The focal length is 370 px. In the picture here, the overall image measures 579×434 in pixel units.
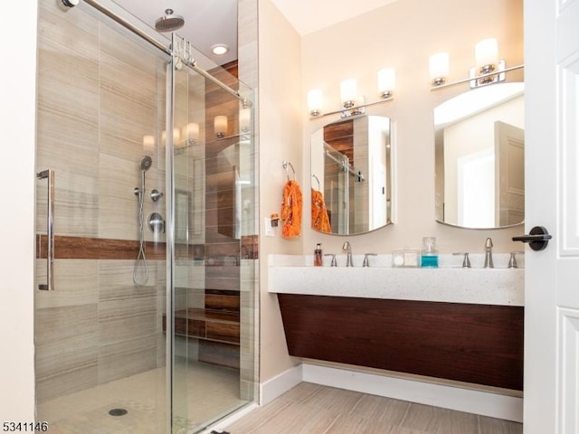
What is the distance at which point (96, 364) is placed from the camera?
2.01 meters

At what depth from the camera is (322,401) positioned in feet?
7.75

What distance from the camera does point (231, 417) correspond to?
211 centimetres

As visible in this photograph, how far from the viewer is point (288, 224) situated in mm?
2555

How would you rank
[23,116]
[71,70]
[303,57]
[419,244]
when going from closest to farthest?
1. [23,116]
2. [71,70]
3. [419,244]
4. [303,57]

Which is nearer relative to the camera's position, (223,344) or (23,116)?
(23,116)

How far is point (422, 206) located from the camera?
2428 mm

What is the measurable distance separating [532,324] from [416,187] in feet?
4.00

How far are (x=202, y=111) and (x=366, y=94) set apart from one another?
1227 mm

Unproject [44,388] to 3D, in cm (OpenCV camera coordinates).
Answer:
(-118, 83, 180)

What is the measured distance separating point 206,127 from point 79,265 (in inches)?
40.4

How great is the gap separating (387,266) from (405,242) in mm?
197

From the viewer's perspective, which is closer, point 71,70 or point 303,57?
point 71,70

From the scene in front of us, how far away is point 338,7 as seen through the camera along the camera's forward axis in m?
2.65

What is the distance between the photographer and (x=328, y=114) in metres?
2.81

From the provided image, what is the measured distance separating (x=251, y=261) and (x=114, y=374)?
97 cm

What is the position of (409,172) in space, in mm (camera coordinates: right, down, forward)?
(797, -298, 2484)

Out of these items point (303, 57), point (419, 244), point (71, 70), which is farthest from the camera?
point (303, 57)

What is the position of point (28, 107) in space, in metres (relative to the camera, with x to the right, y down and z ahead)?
(-0.85, -0.36, 1.21)

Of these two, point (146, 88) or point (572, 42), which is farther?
point (146, 88)

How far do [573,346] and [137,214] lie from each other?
2.08 meters

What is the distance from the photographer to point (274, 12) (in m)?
2.62

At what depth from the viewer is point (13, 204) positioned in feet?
3.80
